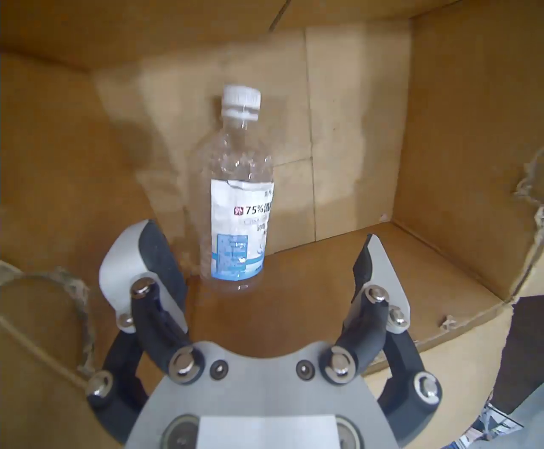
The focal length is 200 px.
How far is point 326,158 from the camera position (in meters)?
0.224

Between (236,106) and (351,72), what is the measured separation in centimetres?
12.7

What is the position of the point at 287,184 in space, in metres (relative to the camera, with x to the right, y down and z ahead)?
(0.026, -0.047, 0.229)

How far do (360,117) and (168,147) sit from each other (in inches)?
7.70

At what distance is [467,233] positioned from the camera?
0.618 ft

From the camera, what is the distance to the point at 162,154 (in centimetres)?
18.4

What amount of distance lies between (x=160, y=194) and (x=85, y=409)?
16.8 cm

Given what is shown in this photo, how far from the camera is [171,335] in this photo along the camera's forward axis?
0.230 feet

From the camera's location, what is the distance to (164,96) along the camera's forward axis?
0.162 m

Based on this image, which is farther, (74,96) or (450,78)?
(450,78)

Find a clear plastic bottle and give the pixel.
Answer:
[240, 191]

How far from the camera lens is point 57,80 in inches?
4.28

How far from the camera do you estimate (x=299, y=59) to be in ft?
0.567

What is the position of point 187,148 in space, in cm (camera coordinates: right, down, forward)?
(-7.2, -7.3, 18.7)

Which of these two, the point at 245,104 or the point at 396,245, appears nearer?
the point at 245,104

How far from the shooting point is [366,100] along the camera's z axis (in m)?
0.202

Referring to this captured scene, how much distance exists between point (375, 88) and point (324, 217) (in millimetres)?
147
